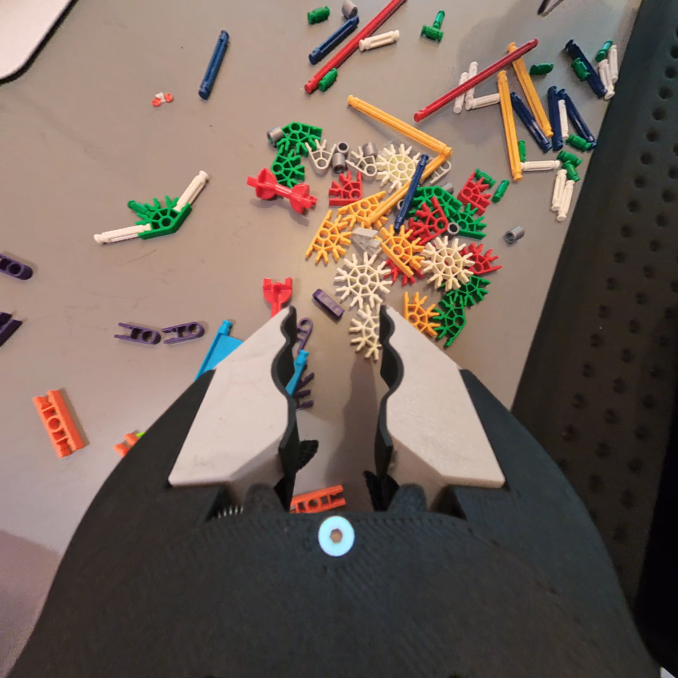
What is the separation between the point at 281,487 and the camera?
0.166 m

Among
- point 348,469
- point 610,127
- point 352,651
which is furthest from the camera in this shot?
point 610,127

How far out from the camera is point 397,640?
0.039m

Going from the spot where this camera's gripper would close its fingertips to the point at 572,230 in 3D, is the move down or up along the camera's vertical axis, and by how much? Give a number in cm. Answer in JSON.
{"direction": "up", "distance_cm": 6.7}

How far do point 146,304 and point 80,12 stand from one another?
0.730 feet

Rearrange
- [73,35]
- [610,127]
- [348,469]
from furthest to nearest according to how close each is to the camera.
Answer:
[610,127], [73,35], [348,469]

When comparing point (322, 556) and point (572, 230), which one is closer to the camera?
point (322, 556)

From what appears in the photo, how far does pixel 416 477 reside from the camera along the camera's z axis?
66 millimetres

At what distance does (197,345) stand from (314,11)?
10.54 inches

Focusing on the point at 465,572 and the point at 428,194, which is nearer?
the point at 465,572

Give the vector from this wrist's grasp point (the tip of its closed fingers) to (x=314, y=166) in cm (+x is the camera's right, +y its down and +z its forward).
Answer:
(-1.8, -10.8, 5.3)

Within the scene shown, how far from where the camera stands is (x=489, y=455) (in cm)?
6.6

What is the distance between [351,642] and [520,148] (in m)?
0.297

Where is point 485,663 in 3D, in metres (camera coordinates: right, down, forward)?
(0.019, 0.042, 0.037)

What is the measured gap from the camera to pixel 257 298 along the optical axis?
0.190 metres

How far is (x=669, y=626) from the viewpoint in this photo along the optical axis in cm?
17.0

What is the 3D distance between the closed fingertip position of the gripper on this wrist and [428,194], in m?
0.123

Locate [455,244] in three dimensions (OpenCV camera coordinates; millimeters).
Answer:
(80, -65, 196)

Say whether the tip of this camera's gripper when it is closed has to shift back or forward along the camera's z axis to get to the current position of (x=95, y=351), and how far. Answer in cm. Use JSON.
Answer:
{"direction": "forward", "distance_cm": 2.3}

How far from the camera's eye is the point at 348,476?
7.07 inches

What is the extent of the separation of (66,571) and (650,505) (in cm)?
27.8

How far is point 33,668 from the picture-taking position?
39mm

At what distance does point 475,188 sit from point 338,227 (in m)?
0.108

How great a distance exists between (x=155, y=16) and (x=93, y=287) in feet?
0.687

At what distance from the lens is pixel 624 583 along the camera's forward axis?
168 mm

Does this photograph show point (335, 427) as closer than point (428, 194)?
Yes

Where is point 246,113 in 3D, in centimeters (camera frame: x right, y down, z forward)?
(-6.8, -16.4, 20.7)
